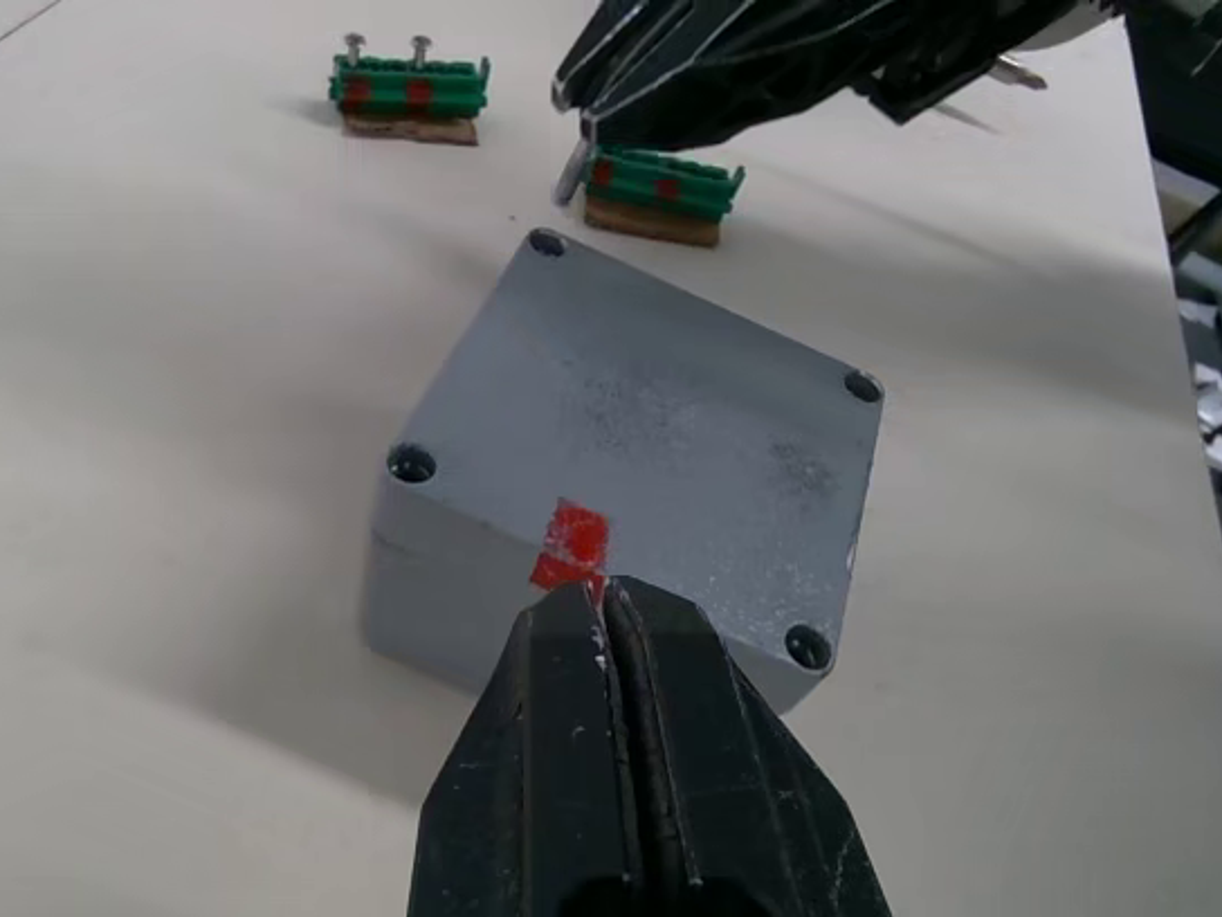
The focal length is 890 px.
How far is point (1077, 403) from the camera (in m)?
0.269
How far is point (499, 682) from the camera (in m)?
0.078
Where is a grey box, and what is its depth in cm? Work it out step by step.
Location: (607, 392)
Edge pixels: (410, 418), (843, 600)
Apparent size = sqrt((843 - 410)^2 + (600 - 418)^2) = 470 px
True size: about 7.3 cm
Distance = focal length * true size / apparent size = 890 * 7.3 / 470 = 13.8 cm
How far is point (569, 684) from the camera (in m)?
0.072
